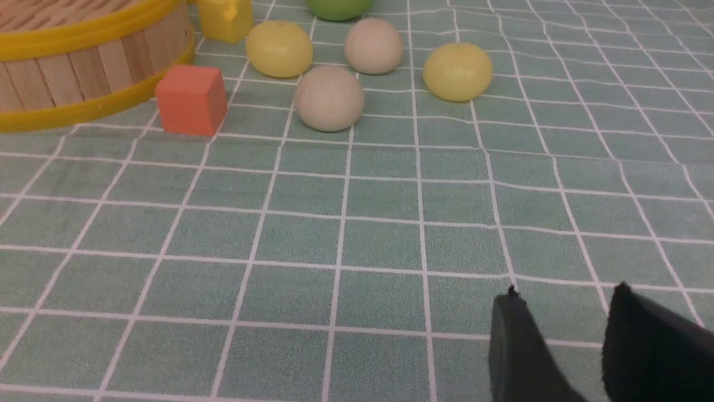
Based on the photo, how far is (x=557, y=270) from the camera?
285mm

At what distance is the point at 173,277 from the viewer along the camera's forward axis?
0.877ft

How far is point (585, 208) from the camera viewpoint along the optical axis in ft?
1.069

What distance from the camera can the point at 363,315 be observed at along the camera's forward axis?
25.6 centimetres

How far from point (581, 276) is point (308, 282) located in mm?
151

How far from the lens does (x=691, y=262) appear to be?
0.296 meters

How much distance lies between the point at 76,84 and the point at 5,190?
86 mm

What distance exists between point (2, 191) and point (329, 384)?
23.7cm

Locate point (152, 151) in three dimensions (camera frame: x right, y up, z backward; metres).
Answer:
(-0.147, 0.040, -0.345)

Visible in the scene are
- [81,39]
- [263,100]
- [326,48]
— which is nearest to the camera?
[81,39]

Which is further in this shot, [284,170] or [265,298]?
[284,170]

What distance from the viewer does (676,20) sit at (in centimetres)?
57.5

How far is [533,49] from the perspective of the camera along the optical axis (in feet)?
1.629

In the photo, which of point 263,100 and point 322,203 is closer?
point 322,203

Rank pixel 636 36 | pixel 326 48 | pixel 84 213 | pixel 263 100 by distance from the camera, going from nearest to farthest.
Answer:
pixel 84 213
pixel 263 100
pixel 326 48
pixel 636 36

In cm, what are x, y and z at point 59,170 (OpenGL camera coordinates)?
(-19.7, 2.5, -32.5)

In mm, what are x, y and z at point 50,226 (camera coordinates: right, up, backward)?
(-180, -9, -289)

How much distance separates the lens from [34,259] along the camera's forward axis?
0.271 metres

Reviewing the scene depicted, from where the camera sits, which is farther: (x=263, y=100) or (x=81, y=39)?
(x=263, y=100)

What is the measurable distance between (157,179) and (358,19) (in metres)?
0.296

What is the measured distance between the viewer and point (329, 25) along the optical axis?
1.675 ft

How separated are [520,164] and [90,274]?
276mm

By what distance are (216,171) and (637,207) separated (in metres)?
0.275
